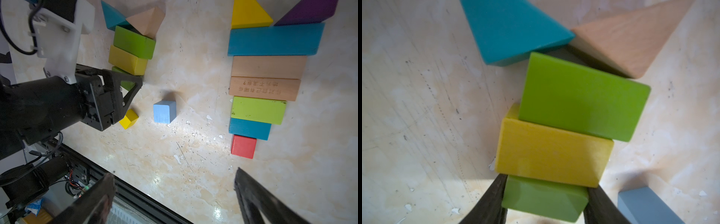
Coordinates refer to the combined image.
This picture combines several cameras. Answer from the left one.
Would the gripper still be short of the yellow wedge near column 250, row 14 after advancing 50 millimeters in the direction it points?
Yes.
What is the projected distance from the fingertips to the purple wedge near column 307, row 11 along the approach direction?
9 centimeters.
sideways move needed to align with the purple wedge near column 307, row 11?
Right: 13 centimeters.
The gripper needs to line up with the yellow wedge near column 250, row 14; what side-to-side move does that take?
Right: 8 centimeters.
